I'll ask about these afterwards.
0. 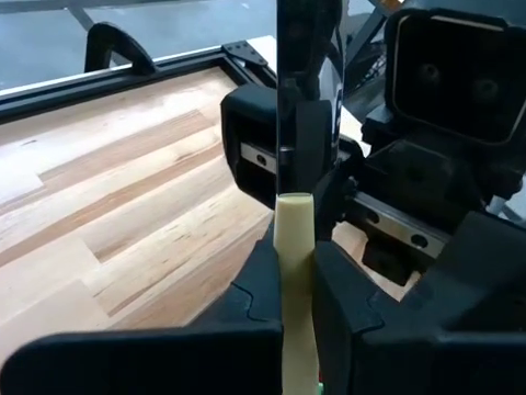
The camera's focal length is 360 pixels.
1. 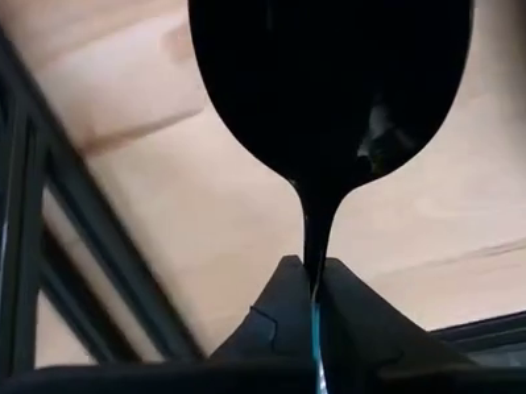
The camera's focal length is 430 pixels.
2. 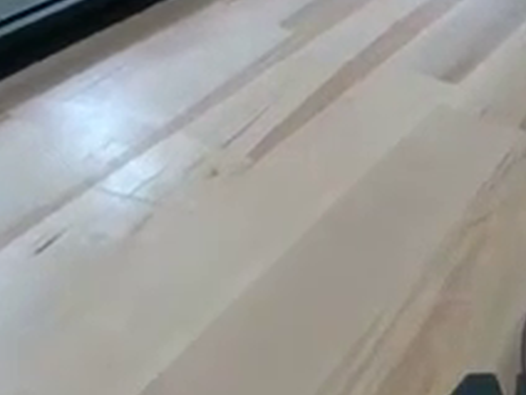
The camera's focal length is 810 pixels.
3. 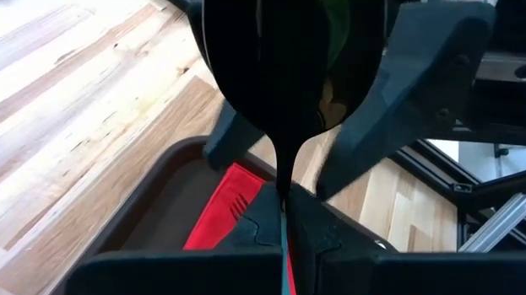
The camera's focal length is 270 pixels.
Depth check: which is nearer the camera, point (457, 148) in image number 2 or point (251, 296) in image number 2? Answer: Point (251, 296) in image number 2
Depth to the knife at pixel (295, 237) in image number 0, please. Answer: 97 millimetres
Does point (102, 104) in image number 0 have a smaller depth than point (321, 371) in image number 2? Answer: No
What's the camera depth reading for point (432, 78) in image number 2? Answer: 415 millimetres
